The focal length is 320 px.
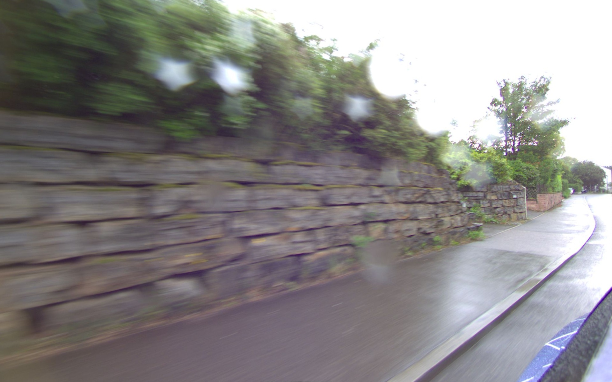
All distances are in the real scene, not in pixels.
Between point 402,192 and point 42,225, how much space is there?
6.46 m

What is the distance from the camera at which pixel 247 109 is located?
441 centimetres

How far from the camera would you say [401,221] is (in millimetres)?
7129

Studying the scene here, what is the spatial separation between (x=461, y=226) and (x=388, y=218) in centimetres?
375

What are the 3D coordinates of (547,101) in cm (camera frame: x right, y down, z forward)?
(2117, -713, 2727)

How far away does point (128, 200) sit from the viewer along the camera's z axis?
136 inches

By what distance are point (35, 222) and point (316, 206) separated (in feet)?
11.7

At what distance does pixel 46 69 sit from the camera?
113 inches

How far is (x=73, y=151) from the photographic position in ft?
11.0

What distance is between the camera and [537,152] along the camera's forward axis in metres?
28.6

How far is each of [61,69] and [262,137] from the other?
2.97 metres

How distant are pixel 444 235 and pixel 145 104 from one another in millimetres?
7537

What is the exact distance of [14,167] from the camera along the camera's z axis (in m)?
2.87

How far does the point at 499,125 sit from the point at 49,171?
110ft

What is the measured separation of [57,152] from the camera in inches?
120

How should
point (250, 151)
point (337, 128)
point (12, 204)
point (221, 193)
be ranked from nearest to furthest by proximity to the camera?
point (12, 204)
point (221, 193)
point (250, 151)
point (337, 128)

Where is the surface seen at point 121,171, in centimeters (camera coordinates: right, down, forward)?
(-199, -17, 348)

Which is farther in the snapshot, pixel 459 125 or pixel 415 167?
pixel 459 125

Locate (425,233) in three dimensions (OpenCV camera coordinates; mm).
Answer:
(3147, 1137, 8035)

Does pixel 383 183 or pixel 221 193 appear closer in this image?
pixel 221 193

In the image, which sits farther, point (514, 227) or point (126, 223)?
point (514, 227)

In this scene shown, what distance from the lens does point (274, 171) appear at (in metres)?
4.94

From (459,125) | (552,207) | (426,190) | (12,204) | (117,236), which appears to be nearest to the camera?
(12,204)
